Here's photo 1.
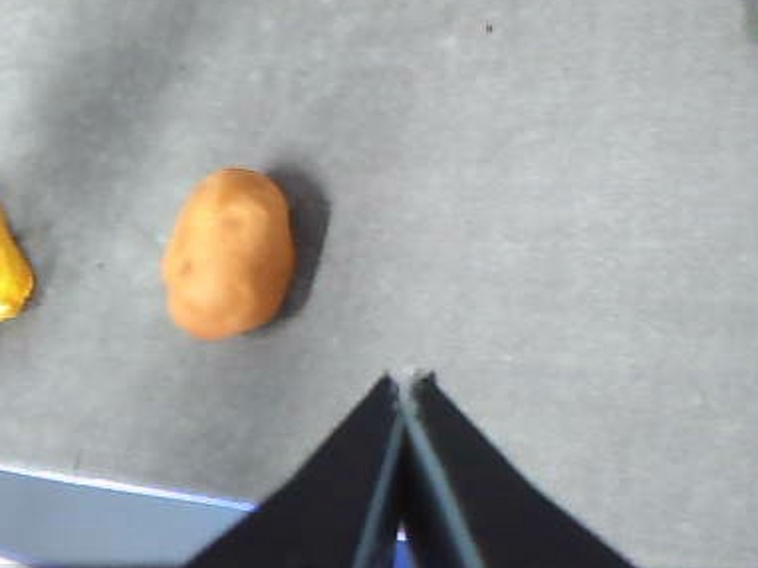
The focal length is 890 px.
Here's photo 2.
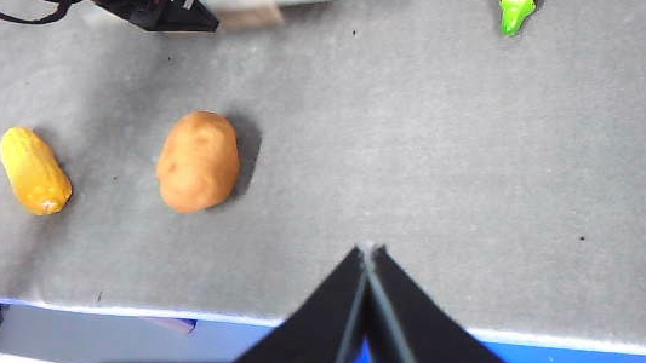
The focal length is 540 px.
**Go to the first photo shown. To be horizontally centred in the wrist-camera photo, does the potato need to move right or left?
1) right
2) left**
1

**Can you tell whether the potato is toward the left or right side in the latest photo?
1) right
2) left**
2

